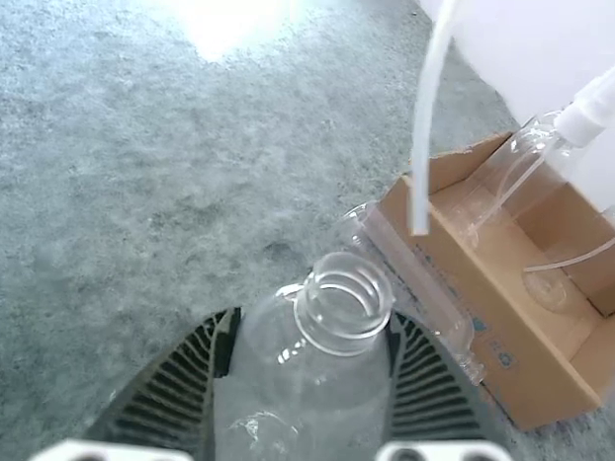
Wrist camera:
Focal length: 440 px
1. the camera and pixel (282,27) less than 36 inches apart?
yep
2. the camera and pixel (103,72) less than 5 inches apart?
nope
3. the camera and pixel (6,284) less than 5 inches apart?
nope
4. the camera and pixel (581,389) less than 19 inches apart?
yep
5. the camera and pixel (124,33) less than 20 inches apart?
yep
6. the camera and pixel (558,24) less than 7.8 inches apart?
nope
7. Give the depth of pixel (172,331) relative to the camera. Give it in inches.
In this image, the depth of pixel (172,331) is roughly 8.3 inches.
